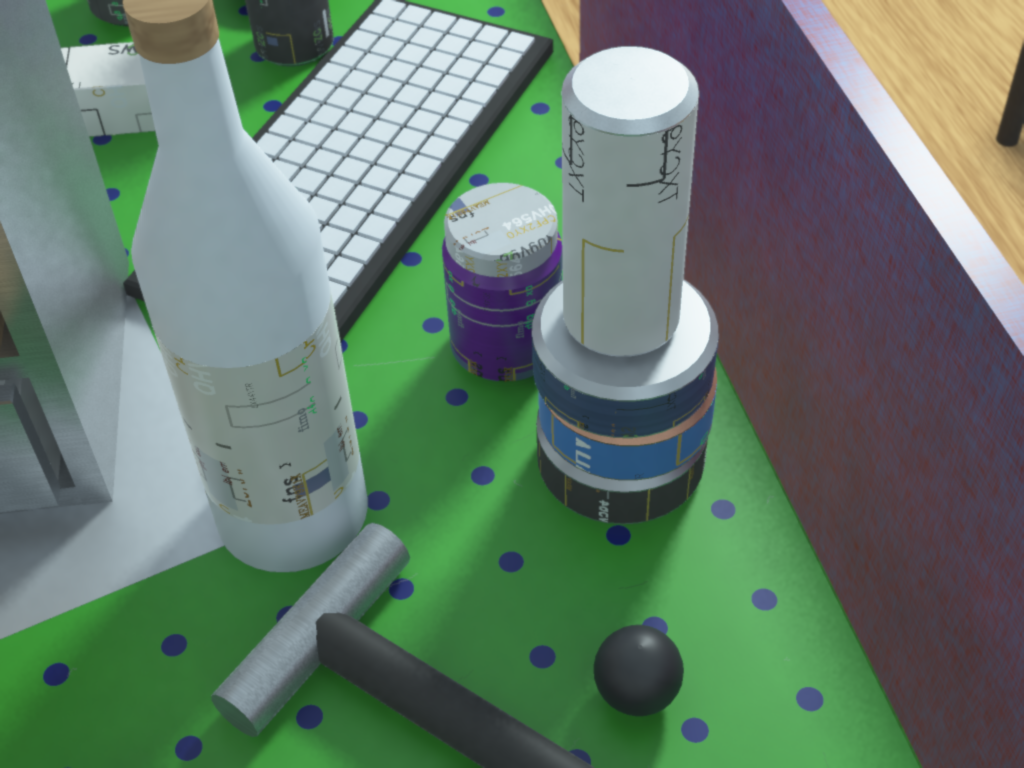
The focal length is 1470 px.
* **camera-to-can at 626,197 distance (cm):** 57.9
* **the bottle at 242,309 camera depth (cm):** 57.4
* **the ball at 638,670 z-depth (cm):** 62.9
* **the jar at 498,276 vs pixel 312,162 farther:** pixel 312,162
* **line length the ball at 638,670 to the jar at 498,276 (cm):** 20.8
